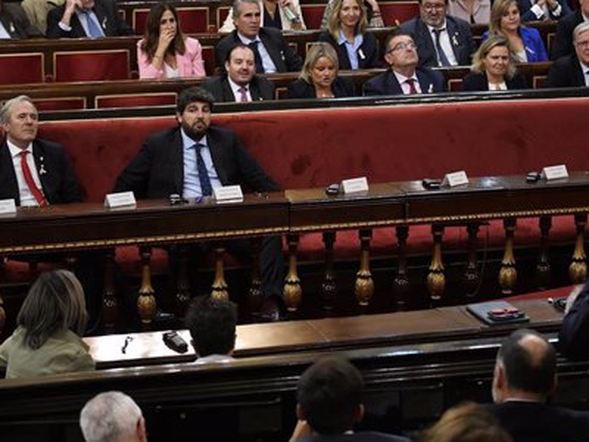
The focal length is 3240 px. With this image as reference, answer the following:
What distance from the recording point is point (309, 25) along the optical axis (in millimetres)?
19072

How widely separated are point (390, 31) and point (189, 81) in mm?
2530

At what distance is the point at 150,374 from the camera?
8472mm

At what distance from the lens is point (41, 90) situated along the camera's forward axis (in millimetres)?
14764

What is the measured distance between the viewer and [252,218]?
1153cm

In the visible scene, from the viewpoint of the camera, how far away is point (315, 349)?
9084 mm

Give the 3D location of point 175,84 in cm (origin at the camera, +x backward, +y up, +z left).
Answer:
(-1491, 63, 54)

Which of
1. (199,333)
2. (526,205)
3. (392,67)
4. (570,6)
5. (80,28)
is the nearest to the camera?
(199,333)

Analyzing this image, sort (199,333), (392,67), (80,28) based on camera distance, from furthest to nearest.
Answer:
(80,28)
(392,67)
(199,333)

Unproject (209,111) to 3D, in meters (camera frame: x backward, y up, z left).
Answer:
(-12.64, 0.43, 0.33)

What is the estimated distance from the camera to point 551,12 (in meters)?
19.4

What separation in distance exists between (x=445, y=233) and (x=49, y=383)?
4766 mm

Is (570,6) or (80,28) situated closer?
(80,28)

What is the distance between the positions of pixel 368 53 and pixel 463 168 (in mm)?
3285

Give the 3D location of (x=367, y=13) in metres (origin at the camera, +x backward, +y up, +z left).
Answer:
(-18.85, 1.20, -0.42)

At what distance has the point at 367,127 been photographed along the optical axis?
13266 mm

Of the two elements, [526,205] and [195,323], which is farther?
[526,205]

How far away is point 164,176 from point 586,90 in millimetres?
2198

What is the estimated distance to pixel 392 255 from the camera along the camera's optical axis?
12441mm

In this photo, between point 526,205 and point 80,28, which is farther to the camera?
point 80,28

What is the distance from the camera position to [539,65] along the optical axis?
15921 mm

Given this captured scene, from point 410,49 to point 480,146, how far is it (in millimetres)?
1490

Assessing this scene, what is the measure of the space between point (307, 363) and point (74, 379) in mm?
683
